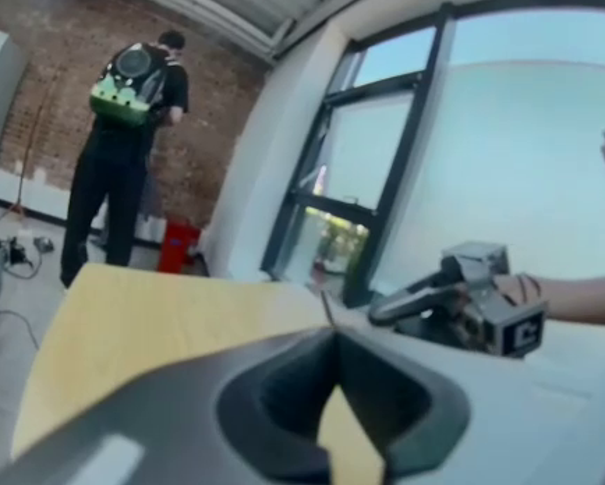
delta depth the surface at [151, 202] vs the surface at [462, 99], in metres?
1.427
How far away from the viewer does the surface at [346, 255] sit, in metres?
1.401
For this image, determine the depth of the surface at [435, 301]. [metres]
0.213
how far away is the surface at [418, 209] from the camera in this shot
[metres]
0.899
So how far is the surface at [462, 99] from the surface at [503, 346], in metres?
1.204
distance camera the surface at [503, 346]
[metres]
0.124
